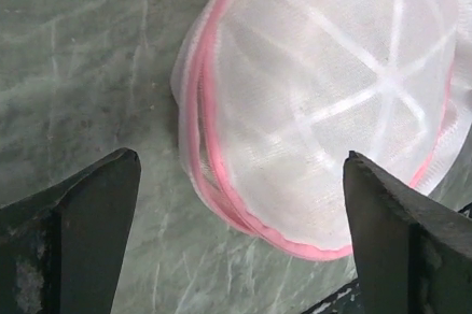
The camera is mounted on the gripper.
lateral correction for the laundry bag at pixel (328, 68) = Right
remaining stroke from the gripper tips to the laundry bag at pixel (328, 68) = 48 mm
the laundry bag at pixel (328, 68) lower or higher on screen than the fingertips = Higher
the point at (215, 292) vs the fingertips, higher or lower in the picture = Lower
